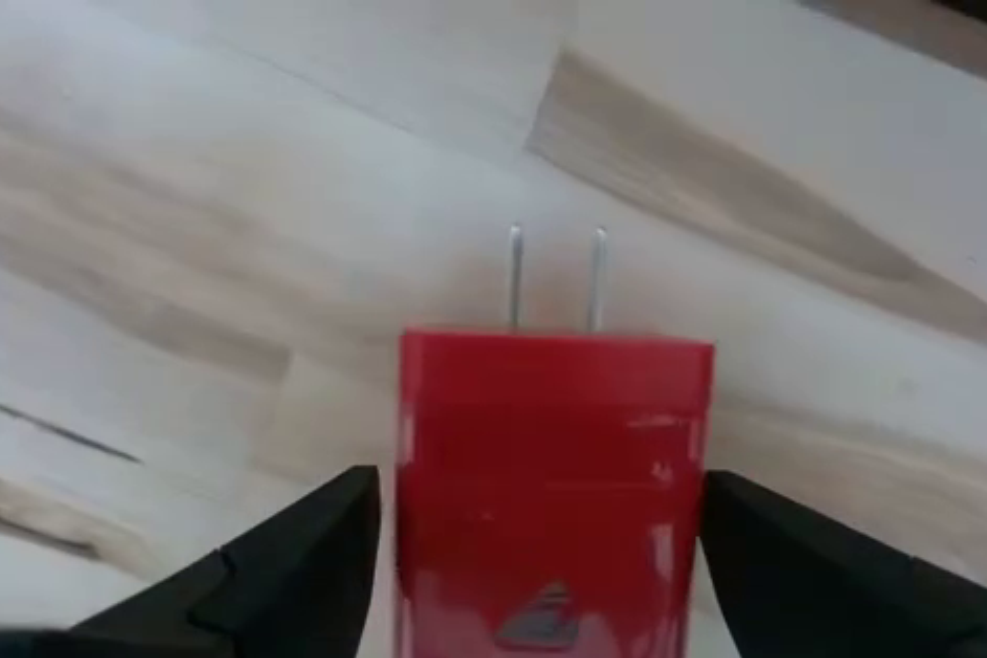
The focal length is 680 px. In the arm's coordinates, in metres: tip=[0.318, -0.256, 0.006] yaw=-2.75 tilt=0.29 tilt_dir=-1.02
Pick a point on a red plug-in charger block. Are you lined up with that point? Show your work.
Red plug-in charger block: pixel (556, 514)
Going straight down, the gripper lands at: (542, 496)
Offset right in the image ≈ 0.001 m
Offset up in the image ≈ 0.001 m
Image right, in the arm's axes = (cos(yaw), sin(yaw)) = (cos(-2.75), sin(-2.75)) = (-0.924, -0.382)
Image up, in the arm's axes = (-sin(yaw), cos(yaw)) = (0.382, -0.924)
Move = offset right · image right + offset up · image up = 0.001 · (-0.924, -0.382) + 0.001 · (0.382, -0.924) = (-0.001, -0.001) m
New position = tip + move = (0.318, -0.256) + (-0.001, -0.001) = (0.317, -0.257) m
Distance to move = √((-0.001)² + (-0.001)²) = 0.001 m
Lined up (within 0.02 m)? 0.001 < 0.02, so yes
